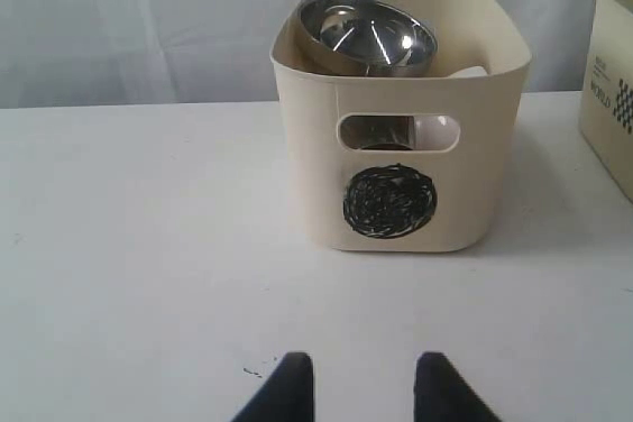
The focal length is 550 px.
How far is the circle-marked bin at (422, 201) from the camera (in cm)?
35.7
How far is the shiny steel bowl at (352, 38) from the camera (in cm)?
47.1
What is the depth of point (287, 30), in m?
0.419
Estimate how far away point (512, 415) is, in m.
0.302
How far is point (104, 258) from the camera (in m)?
0.426
